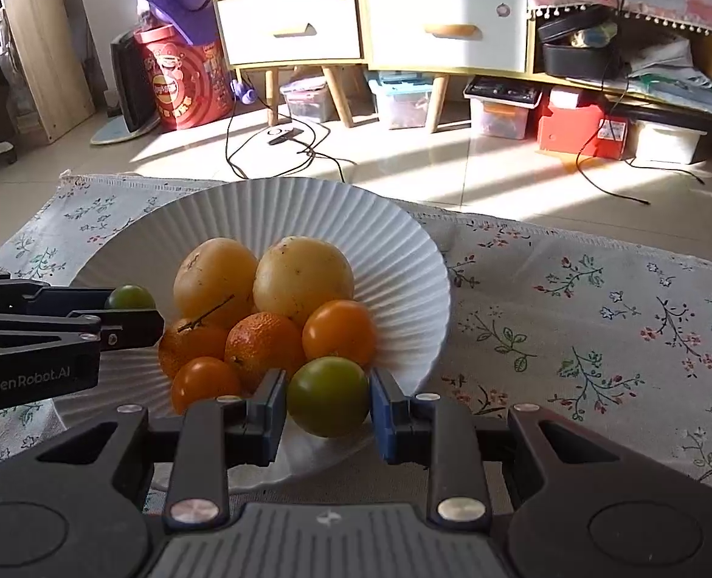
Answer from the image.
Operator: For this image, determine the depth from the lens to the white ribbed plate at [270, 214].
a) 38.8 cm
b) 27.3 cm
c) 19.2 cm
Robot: b
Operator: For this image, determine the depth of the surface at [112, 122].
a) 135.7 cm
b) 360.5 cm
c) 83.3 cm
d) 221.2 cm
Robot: a
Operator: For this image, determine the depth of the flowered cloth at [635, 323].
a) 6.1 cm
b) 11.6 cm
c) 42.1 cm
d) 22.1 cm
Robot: d
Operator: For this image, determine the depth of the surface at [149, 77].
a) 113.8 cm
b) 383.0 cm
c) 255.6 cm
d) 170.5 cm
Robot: a
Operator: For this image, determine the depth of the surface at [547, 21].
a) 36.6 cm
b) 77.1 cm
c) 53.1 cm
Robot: b
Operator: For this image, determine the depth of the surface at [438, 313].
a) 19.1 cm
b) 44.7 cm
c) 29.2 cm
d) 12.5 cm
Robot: a
